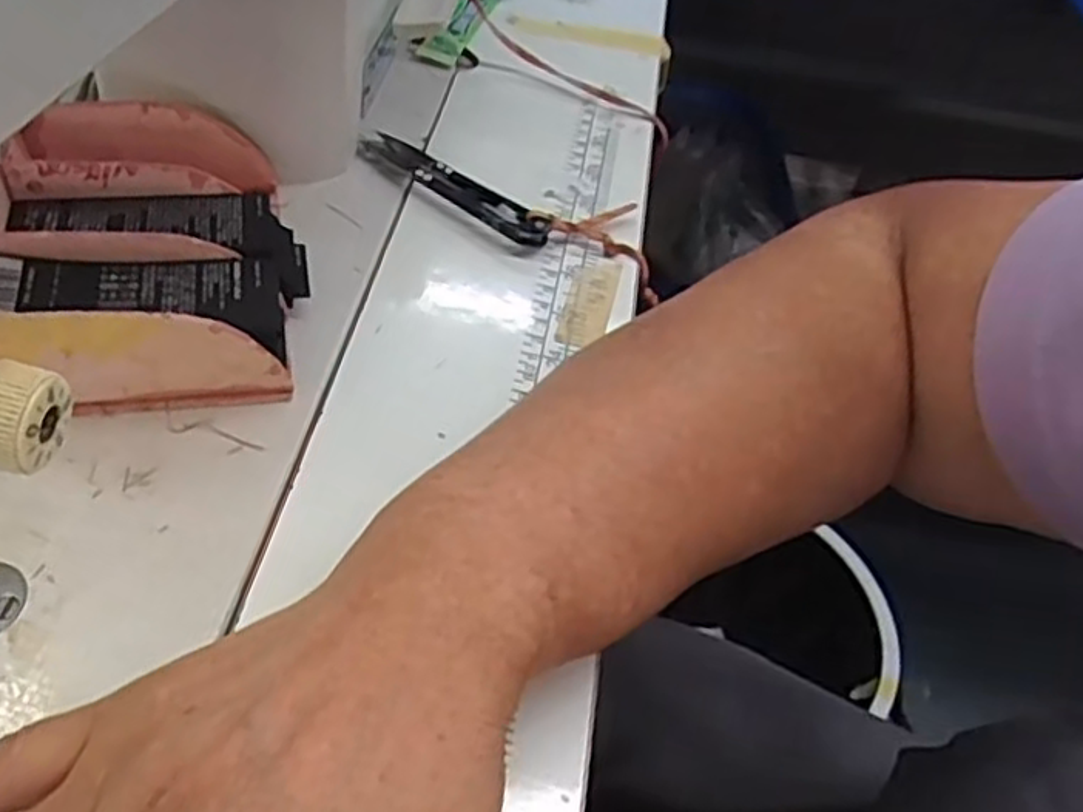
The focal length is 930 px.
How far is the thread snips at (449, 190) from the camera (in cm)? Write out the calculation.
Edges: (360, 141), (549, 239)
True size ≈ 9.7 cm
Apparent size = √((549 − 360)² + (239 − 141)²) = 213 px
Depth = focal length × true size ÷ apparent size = 930 × 9.7 ÷ 213 = 42.4 cm
